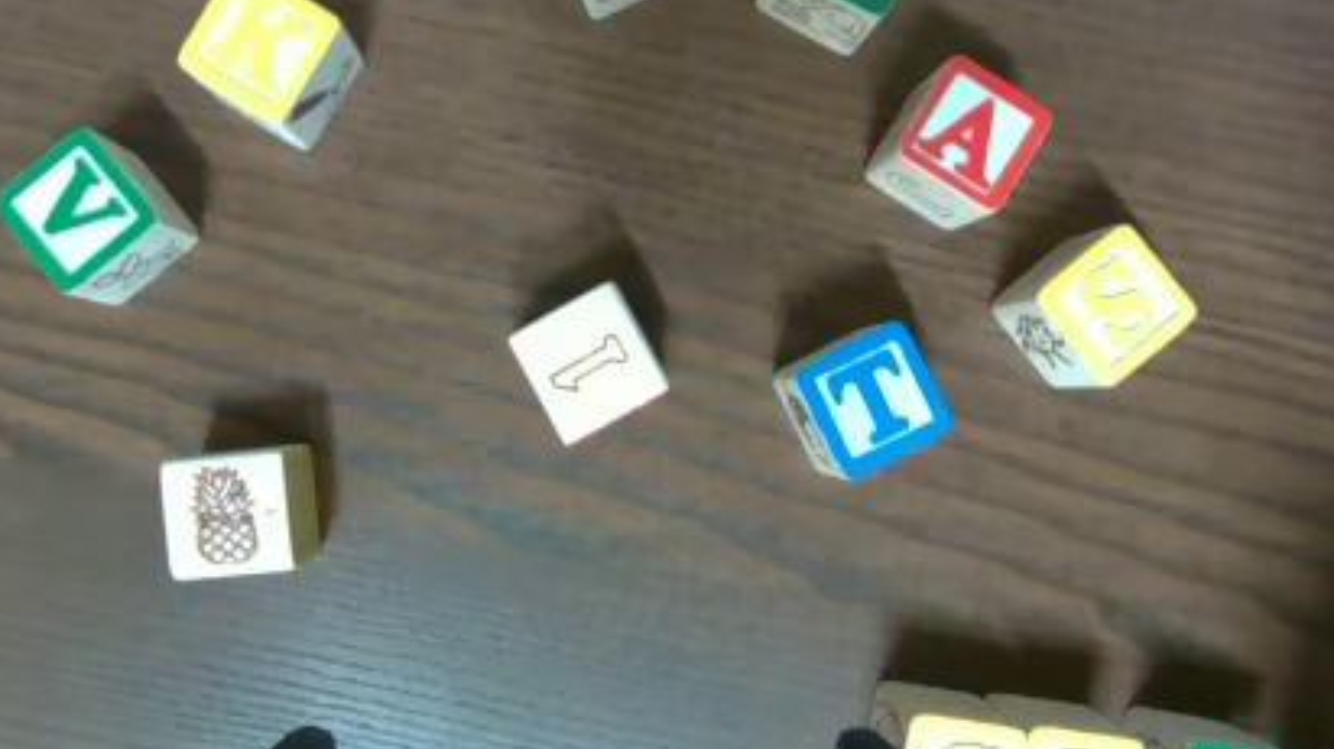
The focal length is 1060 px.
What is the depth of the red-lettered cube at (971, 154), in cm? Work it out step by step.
Actual size ≈ 3.2 cm
Edge pixels: (904, 111), (1017, 183)
Size in the image = √((1017 − 904)² + (183 − 111)²) = 134 px
Depth = focal length × actual size ÷ size in the image = 1060 × 3.2 ÷ 134 = 25.3 cm
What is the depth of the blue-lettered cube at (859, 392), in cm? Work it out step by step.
Actual size ≈ 3.3 cm
Edge pixels: (835, 344), (894, 462)
Size in the image = √((894 − 835)² + (462 − 344)²) = 132 px
Depth = focal length × actual size ÷ size in the image = 1060 × 3.3 ÷ 132 = 26.5 cm
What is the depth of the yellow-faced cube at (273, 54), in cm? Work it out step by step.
Actual size ≈ 3.0 cm
Edge pixels: (240, 109), (306, 1)
Size in the image = √((306 − 240)² + (109 − 1)²) = 127 px
Depth = focal length × actual size ÷ size in the image = 1060 × 3.0 ÷ 127 = 25.0 cm
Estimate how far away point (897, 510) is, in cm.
28.9
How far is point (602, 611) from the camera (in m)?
0.29
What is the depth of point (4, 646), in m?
0.29
